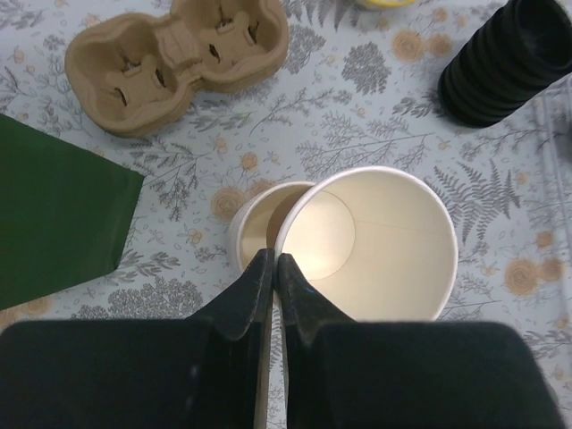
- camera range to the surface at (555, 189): 43 cm
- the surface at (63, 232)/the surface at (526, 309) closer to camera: the surface at (63, 232)
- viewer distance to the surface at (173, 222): 40 cm
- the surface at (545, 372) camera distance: 43 cm
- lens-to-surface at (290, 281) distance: 11 cm
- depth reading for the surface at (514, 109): 37 cm
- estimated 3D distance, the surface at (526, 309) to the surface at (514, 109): 24 cm
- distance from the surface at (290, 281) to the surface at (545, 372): 49 cm
